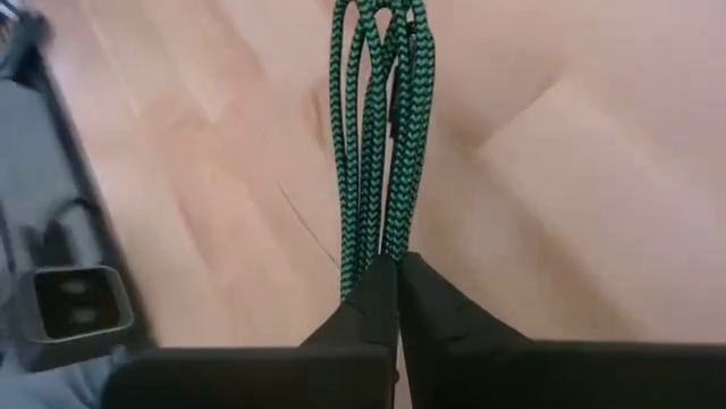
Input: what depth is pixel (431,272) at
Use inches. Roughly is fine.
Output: 4in.
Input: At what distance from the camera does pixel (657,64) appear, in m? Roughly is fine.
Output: 0.12m.
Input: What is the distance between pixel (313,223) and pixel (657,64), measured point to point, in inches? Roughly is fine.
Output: 6in.
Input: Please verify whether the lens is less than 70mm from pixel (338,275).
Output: No.
